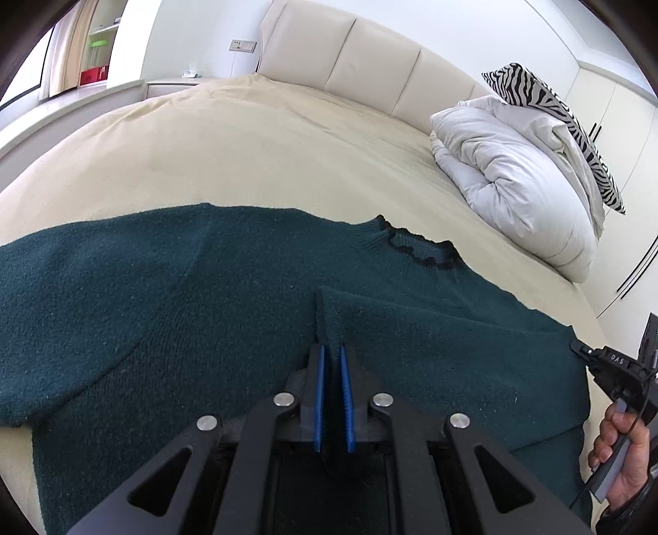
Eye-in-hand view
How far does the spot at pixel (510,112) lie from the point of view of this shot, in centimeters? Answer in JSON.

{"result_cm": 43.7}

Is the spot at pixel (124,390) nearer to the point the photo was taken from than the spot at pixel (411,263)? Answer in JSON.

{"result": true}

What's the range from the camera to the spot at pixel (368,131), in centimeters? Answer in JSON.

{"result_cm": 67.0}

